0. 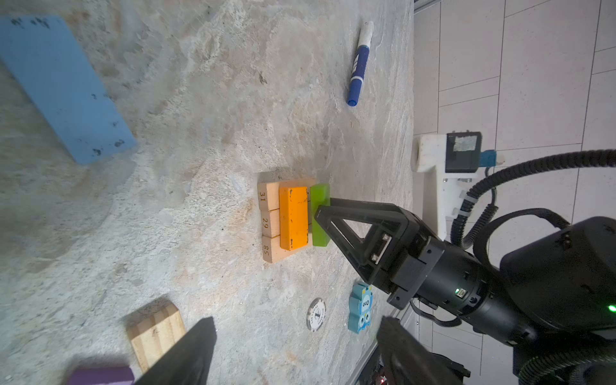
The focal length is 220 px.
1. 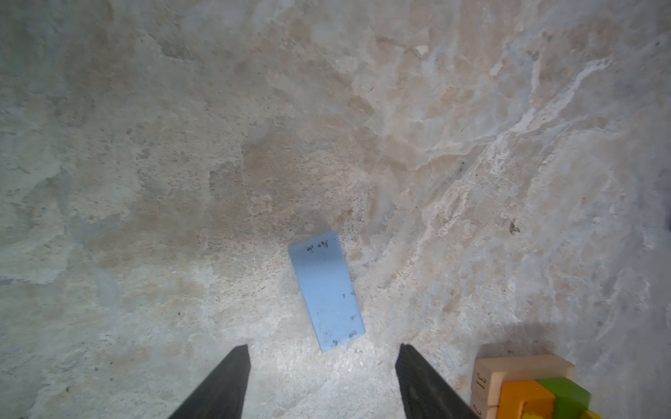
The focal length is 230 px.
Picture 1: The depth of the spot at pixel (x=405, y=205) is 15.3 cm.
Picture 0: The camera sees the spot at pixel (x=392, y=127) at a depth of 47.1 cm.
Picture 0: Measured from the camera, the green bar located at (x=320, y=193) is 22.5 cm away.
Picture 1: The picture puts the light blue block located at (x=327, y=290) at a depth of 13.4 cm.
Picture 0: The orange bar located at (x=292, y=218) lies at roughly 21.0 cm from the camera.
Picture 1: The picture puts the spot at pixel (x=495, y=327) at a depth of 17.7 cm.
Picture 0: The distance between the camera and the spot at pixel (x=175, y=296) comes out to 16.2 cm.
